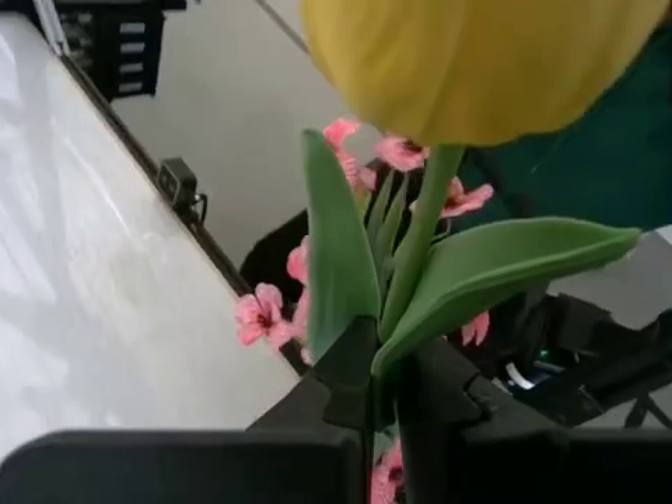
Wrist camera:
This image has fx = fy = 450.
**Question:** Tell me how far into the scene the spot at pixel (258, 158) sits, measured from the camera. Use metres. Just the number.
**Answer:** 2.135

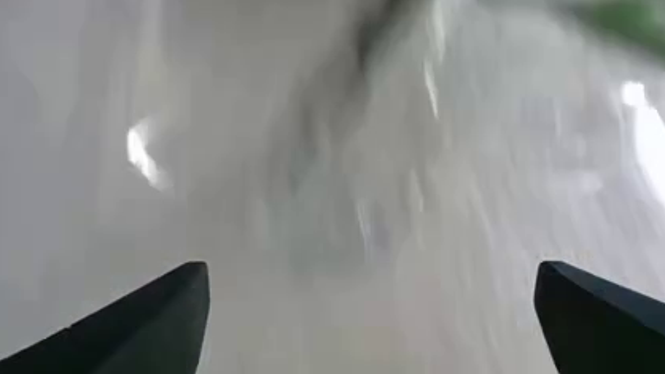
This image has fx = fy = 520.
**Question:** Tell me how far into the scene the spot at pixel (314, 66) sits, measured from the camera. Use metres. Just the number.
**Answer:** 0.254

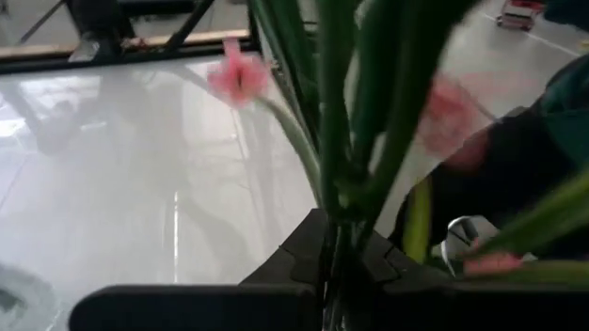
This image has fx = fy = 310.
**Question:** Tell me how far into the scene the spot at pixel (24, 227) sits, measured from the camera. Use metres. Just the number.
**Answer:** 0.388

